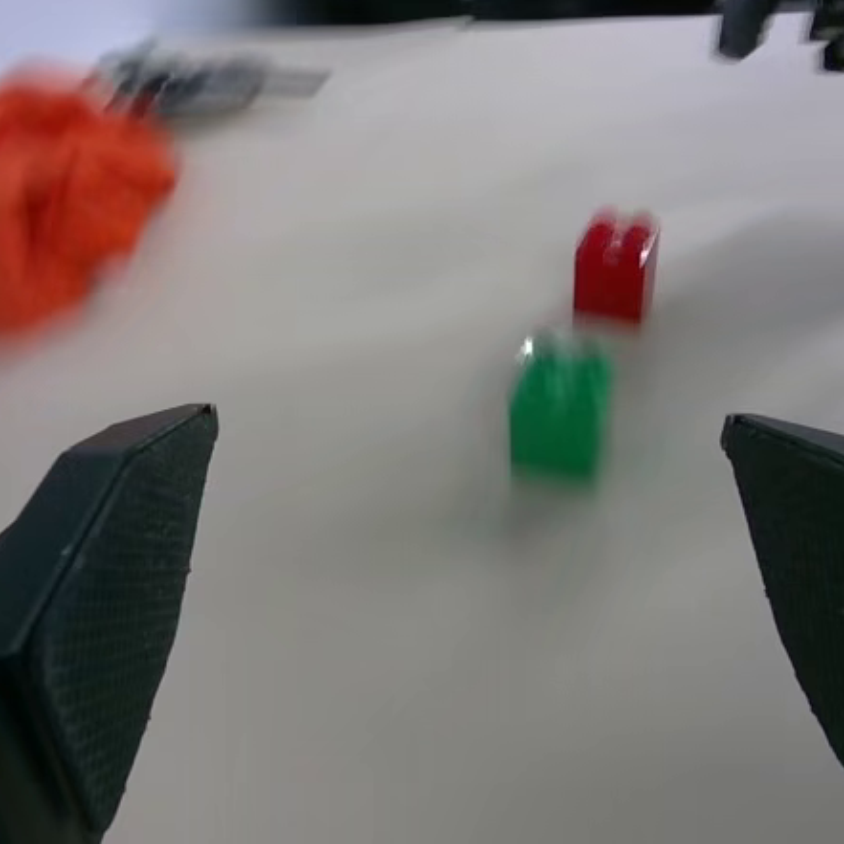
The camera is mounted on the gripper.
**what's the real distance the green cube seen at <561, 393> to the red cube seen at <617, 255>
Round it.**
4 in.

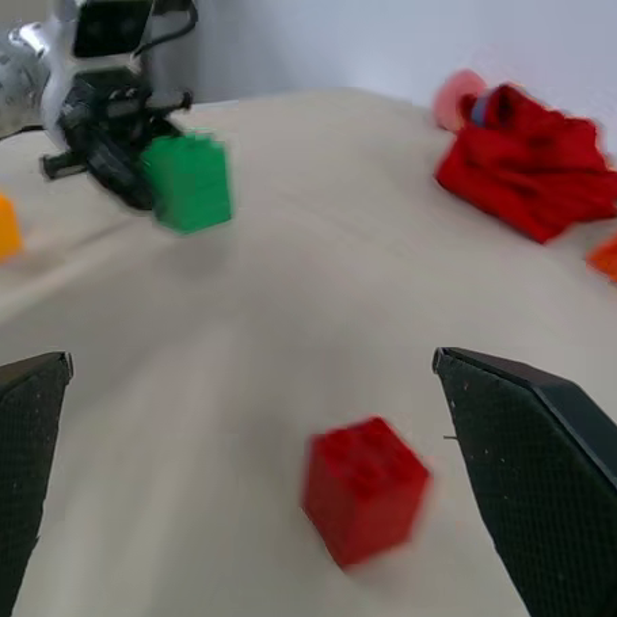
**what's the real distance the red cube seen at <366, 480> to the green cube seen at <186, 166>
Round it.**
7 in.

